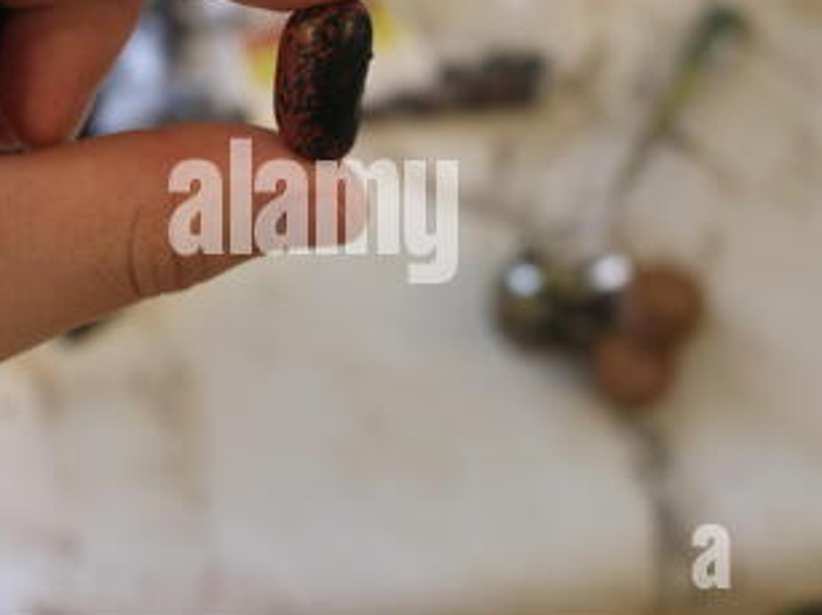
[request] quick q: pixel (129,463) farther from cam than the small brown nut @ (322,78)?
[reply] yes
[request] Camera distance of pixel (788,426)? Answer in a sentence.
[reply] The camera sees pixel (788,426) at a depth of 13.0 inches.
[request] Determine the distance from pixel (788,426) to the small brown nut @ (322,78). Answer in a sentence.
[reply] Measured point to point, pixel (788,426) and the small brown nut @ (322,78) are 5.4 inches apart.
